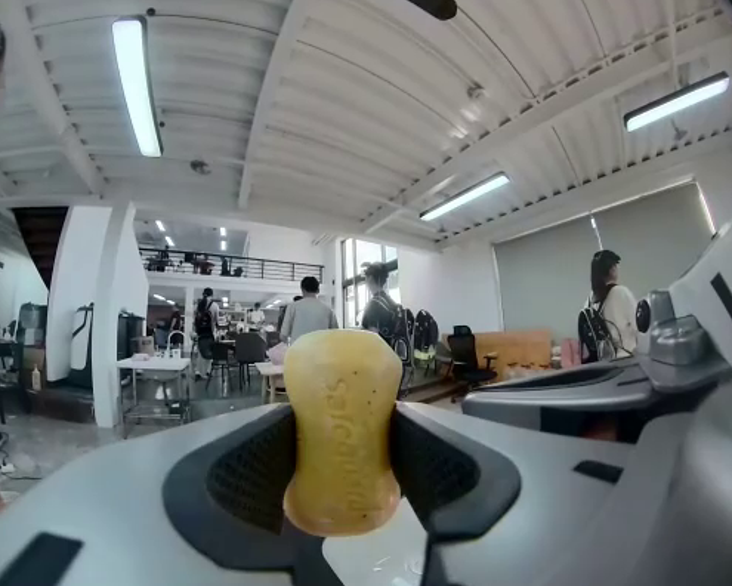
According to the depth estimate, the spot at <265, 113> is 1.5 metres from the camera.
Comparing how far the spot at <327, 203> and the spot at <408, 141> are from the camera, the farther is the spot at <327, 203>.
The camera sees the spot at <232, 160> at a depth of 2.1 metres.
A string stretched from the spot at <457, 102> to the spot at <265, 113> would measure 1.7 metres.
